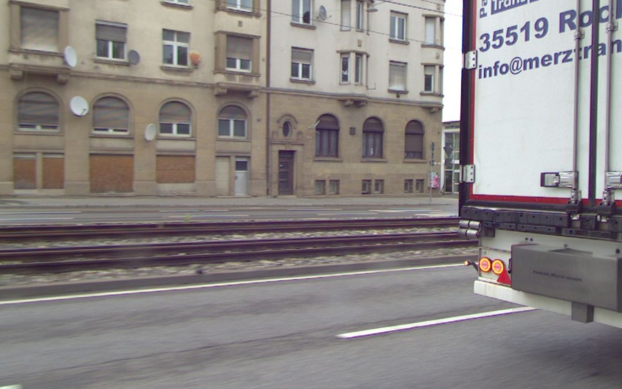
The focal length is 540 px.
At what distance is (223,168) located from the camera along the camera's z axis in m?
30.2

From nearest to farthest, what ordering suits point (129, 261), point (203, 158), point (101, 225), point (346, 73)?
point (129, 261)
point (101, 225)
point (203, 158)
point (346, 73)

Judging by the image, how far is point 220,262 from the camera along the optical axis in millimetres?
8589

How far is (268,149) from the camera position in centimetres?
3139

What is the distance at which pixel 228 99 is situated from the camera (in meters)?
29.9

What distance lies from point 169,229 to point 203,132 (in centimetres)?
1731

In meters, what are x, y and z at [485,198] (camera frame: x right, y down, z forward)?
(1.28, 0.02, 4.06)

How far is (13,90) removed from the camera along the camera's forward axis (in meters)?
24.1

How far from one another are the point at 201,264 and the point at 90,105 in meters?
20.6

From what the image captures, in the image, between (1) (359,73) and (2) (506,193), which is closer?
(2) (506,193)

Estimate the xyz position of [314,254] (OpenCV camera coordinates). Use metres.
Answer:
(0.05, 1.00, 9.51)

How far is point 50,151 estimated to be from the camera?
2526cm

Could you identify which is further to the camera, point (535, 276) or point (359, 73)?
point (359, 73)

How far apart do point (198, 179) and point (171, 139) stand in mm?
2518

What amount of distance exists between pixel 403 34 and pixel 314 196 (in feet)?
86.5

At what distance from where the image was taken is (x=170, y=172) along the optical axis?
28.5 m

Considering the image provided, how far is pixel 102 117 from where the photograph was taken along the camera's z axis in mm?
26486

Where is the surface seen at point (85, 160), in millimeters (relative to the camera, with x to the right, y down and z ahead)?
(-10952, -1593, 25942)

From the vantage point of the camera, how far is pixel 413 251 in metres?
10.3

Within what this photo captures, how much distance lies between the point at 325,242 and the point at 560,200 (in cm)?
840

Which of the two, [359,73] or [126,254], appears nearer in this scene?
[126,254]

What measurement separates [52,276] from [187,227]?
18.7 feet

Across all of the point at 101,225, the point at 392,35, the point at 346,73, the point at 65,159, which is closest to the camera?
the point at 392,35
